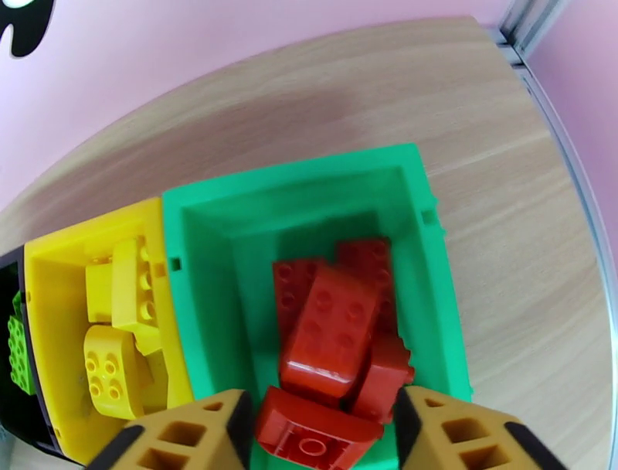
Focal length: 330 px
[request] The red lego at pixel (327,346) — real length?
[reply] I make the red lego at pixel (327,346) about 59 mm.
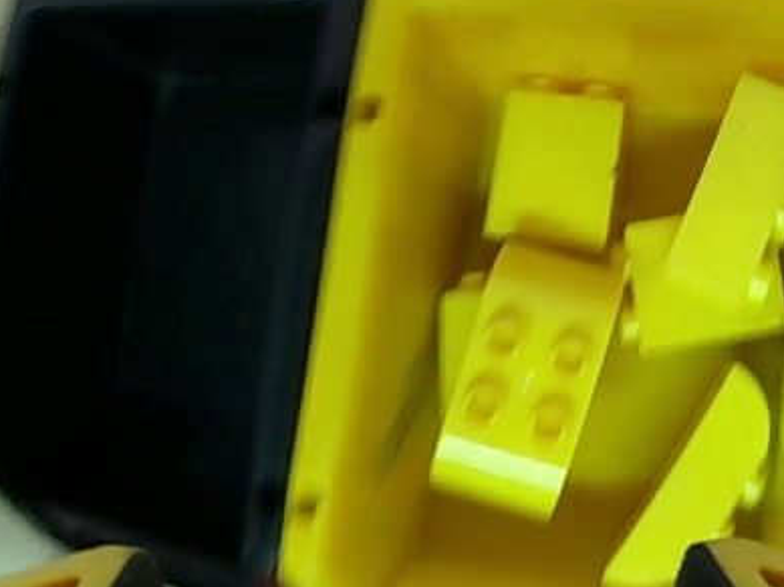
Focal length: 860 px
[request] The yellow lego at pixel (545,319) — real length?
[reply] I make the yellow lego at pixel (545,319) about 64 mm.
